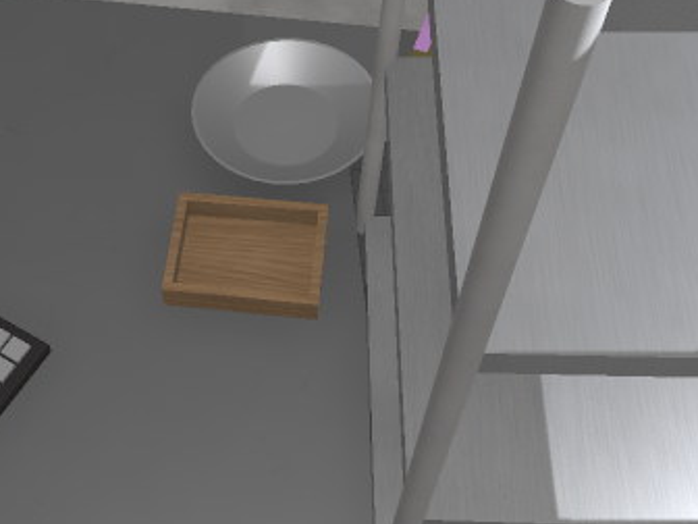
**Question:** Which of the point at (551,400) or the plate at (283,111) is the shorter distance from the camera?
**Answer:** point at (551,400)

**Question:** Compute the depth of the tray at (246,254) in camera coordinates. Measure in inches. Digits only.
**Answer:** 33.8

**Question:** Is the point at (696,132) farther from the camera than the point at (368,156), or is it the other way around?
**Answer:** point at (368,156)

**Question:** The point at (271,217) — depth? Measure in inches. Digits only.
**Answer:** 34.3

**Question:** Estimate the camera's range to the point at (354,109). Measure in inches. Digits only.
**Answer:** 36.7

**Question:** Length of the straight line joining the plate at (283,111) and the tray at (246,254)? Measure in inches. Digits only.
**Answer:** 5.8

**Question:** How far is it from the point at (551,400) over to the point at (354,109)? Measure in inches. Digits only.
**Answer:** 15.9

